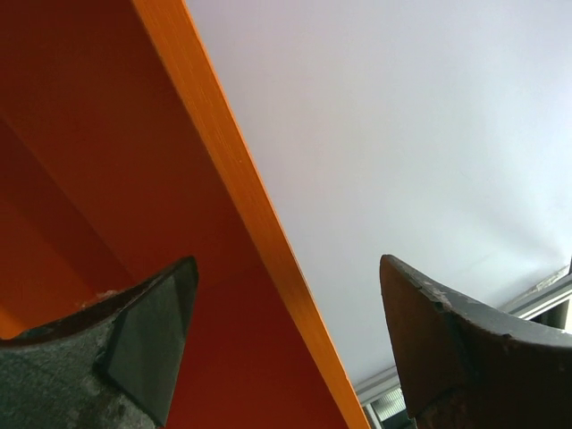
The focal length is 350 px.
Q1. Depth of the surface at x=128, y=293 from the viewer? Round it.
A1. That's 0.10 meters.

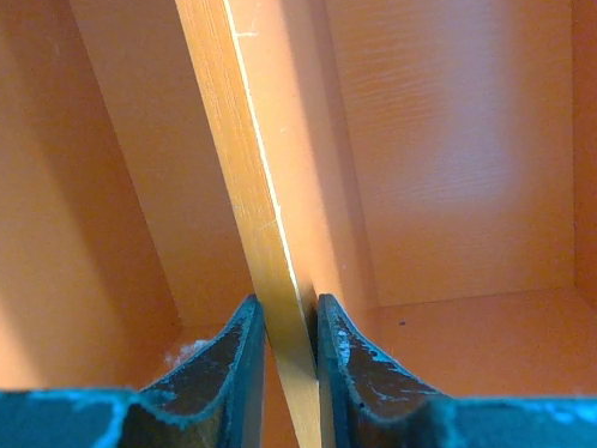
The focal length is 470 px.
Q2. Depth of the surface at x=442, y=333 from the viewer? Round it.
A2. That's 0.32 meters.

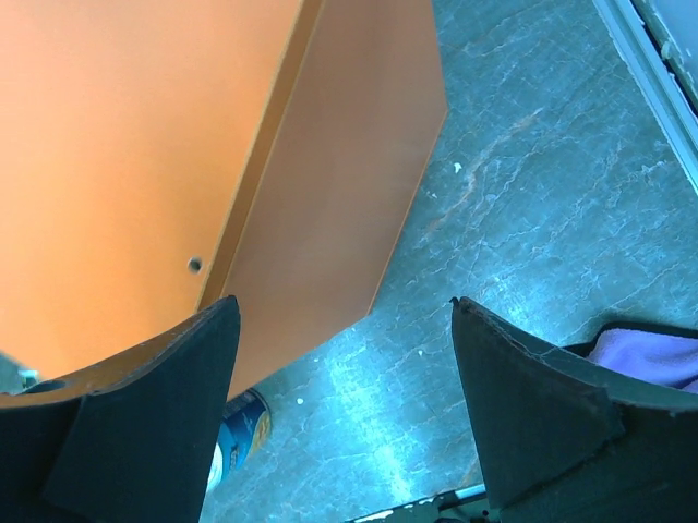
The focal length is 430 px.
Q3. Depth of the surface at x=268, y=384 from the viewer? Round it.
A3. That's 0.52 meters.

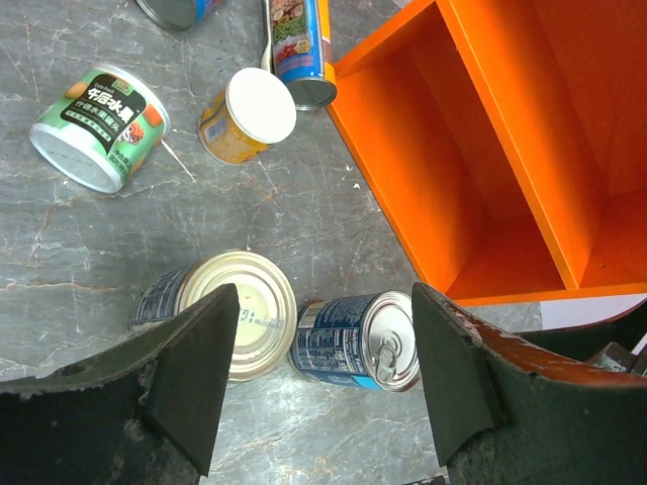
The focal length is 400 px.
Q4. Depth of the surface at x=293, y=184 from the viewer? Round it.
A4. That's 0.44 meters.

